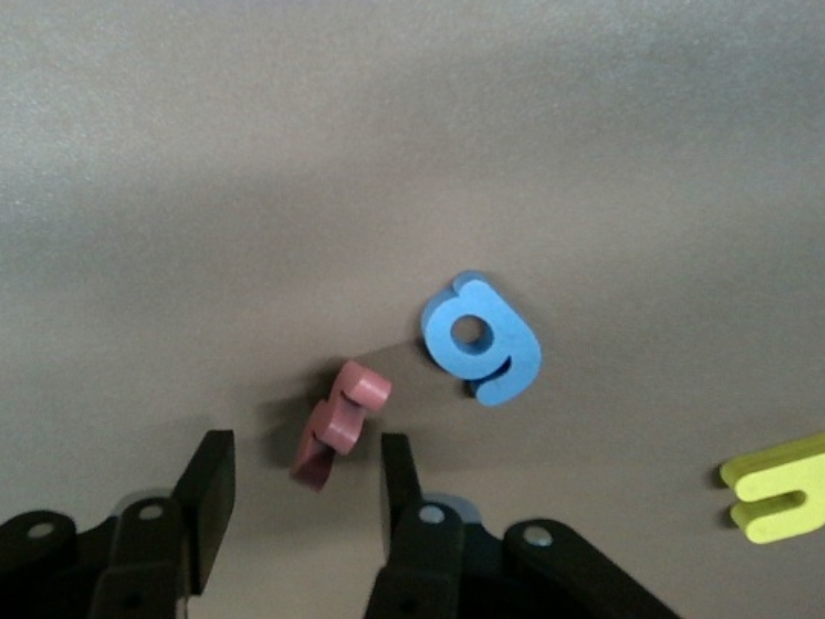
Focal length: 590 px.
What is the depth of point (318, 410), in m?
0.162
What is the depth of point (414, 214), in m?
0.152
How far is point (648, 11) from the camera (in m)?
0.138
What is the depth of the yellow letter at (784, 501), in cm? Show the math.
Real size ≈ 2.5 cm
Opposite edges: (770, 448), (794, 535)
Size in pixels = √((794 - 770)² + (535 - 448)²) = 90 px
Depth = focal length × real size / size in pixels = 590 × 2.5 / 90 = 16.4 cm
